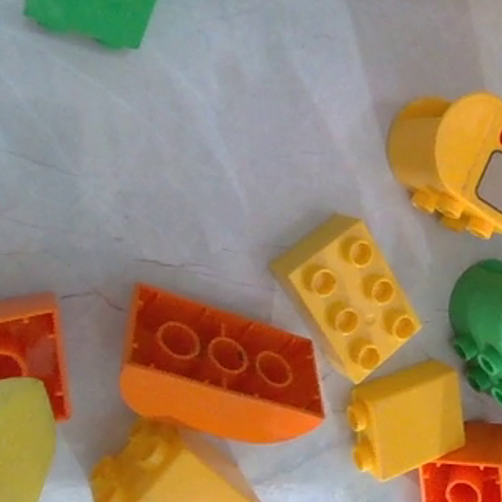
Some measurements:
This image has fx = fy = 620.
**Question:** If a push sent the red-orange sloped brick at (221,365) sliding away from the small yellow block at (406,417), which direction would it head from the camera's viewpoint, left or right?
**Answer:** Left

**Question:** Cutting a strip off one side of this photo to lose the red-orange sloped brick at (221,365) but keep the small yellow block at (406,417), which side should I cut, right or left?
**Answer:** Left

